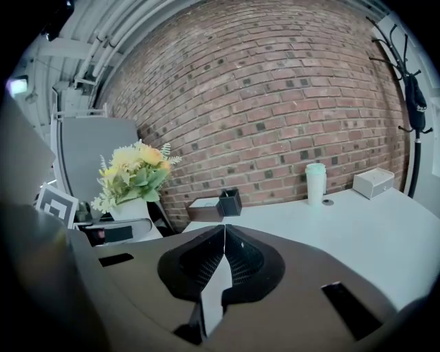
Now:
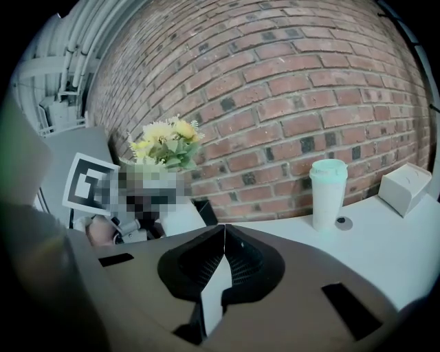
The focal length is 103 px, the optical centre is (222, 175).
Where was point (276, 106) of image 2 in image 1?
[288, 131]
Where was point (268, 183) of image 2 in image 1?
[280, 177]
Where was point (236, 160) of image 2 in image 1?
[262, 161]
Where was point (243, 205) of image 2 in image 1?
[262, 192]
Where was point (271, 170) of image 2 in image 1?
[283, 169]
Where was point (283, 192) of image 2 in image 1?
[289, 183]
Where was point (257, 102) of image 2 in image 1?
[278, 128]
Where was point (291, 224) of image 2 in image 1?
[294, 204]
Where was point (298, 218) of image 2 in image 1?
[298, 201]
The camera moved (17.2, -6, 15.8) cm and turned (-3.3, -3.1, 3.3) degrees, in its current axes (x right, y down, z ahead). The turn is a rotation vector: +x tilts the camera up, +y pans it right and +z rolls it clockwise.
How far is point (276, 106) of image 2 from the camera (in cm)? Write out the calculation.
In image 1: (288, 131)
Lens distortion: too large to triangulate
Depth ≈ 22.6 cm
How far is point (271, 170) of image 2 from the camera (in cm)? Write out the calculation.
In image 1: (283, 169)
Lens distortion: too large to triangulate
Depth ≈ 29.1 cm
